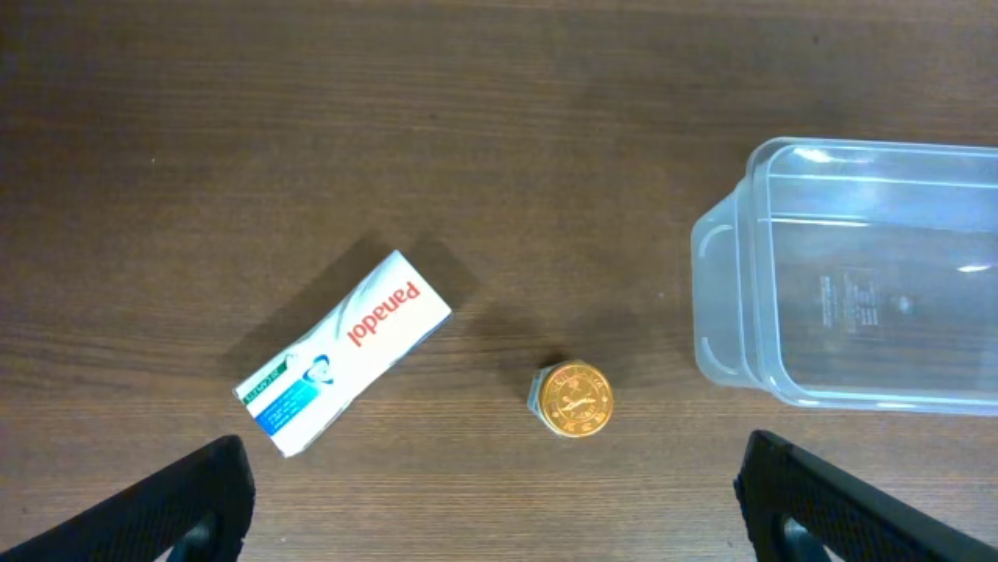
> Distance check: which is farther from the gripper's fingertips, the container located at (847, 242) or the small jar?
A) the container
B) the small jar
A
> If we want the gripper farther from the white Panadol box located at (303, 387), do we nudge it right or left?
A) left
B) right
B
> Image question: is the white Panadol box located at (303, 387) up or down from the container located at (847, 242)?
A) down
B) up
A
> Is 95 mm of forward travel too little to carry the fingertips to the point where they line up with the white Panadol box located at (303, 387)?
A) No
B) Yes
B
